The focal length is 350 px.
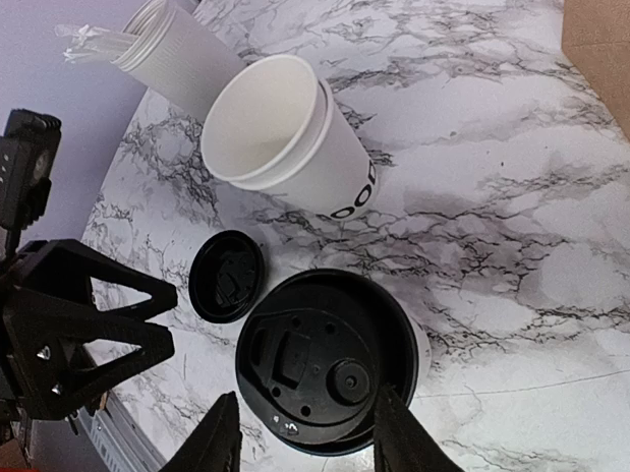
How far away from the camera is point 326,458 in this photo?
0.242m

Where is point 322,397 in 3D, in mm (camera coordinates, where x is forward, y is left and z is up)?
(135, -3, -67)

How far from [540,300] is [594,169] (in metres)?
0.105

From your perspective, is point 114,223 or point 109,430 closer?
point 109,430

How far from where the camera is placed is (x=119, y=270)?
0.596 feet

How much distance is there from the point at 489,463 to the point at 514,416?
0.122 ft

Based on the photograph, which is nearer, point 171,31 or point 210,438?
point 210,438

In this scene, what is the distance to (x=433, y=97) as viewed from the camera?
281 mm

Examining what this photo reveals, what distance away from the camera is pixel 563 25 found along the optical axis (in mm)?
200

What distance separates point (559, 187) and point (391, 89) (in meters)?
0.175

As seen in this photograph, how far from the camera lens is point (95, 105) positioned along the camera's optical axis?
559 millimetres

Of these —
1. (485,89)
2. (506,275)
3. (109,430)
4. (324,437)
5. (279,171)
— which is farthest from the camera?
(109,430)

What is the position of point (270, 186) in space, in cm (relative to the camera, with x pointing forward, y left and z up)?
(19.9, 2.6, 2.8)

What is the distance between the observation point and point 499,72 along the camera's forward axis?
0.830 feet

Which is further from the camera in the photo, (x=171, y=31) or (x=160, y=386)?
(x=160, y=386)

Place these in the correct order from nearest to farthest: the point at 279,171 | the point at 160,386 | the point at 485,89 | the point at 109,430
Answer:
1. the point at 279,171
2. the point at 485,89
3. the point at 160,386
4. the point at 109,430

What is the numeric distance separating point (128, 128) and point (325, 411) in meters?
0.646

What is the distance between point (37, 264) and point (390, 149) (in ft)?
0.886

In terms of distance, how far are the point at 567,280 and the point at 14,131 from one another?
1.047ft

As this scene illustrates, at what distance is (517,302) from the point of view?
208 mm

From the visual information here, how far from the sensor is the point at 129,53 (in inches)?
12.12

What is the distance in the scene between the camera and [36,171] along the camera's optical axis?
0.124m

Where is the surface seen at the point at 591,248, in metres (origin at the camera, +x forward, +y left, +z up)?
(0.188, -0.189, -0.009)
